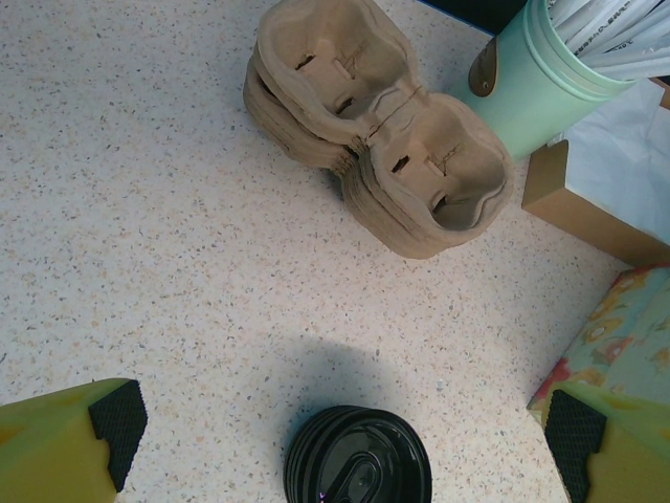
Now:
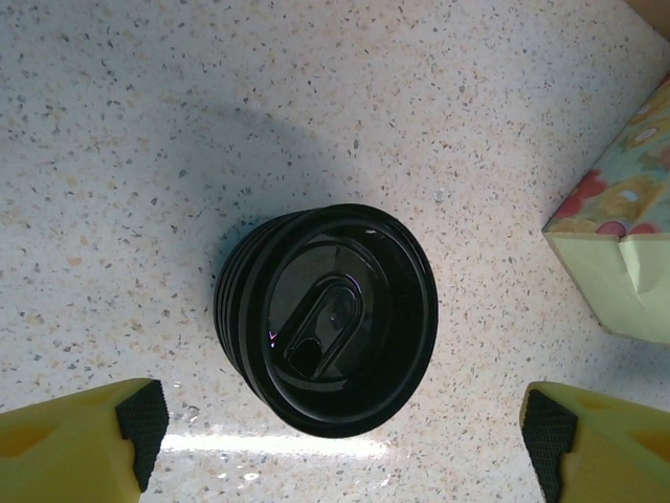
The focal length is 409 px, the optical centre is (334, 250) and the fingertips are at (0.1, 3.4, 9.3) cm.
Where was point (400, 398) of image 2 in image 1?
out of view
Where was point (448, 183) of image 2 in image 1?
[445, 375]
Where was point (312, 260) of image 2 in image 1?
[348, 442]
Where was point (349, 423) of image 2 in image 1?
out of view
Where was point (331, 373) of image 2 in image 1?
out of view
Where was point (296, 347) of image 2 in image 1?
out of view
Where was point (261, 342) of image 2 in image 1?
[316, 499]
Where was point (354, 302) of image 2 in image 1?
[374, 472]
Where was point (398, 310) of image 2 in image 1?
[405, 479]
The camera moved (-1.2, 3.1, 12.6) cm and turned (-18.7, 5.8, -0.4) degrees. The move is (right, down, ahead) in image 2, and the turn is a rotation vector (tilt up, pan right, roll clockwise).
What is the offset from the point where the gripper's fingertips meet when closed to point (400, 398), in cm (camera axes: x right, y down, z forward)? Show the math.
Match in image 1: out of view, so can't triangulate
Depth ~ 17.5 cm
Right of the camera = (x - centre x) * depth / focal length = (400 - 334) * 17.5 / 409 = 2.8 cm
Down from the camera = (y - centre y) * depth / focal length = (398 - 250) * 17.5 / 409 = 6.3 cm
Offset = (right, down, depth) - fingertips = (2.8, 6.3, 17.5) - (0.1, 3.4, 9.3) = (2.7, 2.9, 8.2) cm
Would closing now pinch that exact spot? no
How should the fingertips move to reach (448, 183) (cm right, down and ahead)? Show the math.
Match in image 1: (445, 375)
Lens distortion: small
Without the rotation = (445, 375) rotated by (18.7, -5.8, 0.4) degrees = (397, 237)
Disparity in y = 237 - 183 = 54 px
Pixels from centre = 237 - 250 = -13 px
Depth = (focal length * move down - pixels from centre * move ahead) / disparity = (409 * 3.1 - (-13) * 12.6) / 54 = (1267.9 - (-163.8)) / 54 = 1431.7 / 54 = 26.5 cm
Right of the camera = (x - centre x) * depth / focal length = (448 - 334) * 26.5 / 409 = 7.4 cm
Down from the camera = (y - centre y) * depth / focal length = (183 - 250) * 26.5 / 409 = -4.3 cm
Offset = (right, down, depth) - fingertips = (7.4, -4.3, 26.5) - (0.1, 3.4, 9.3) = (7.3, -7.7, 17.2) cm
Would closing now pinch that exact spot? no
